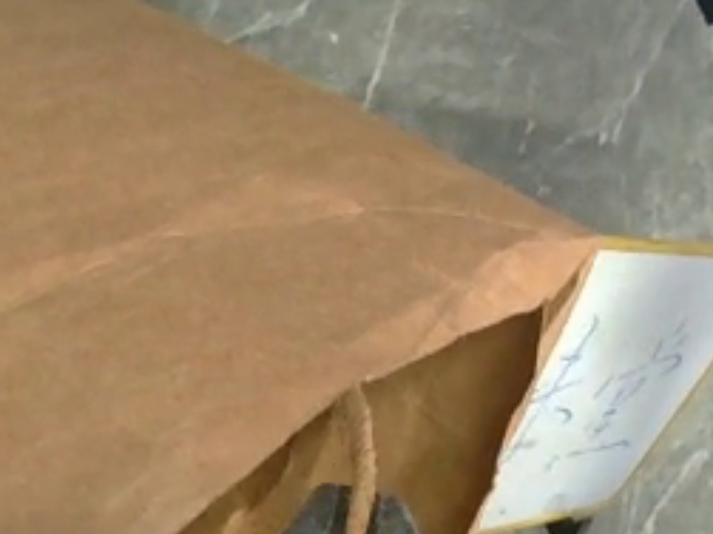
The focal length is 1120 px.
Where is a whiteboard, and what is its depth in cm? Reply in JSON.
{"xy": [660, 311], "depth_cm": 61.1}
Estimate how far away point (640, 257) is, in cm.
55.6
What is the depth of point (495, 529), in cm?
67.4
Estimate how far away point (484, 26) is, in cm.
66.0
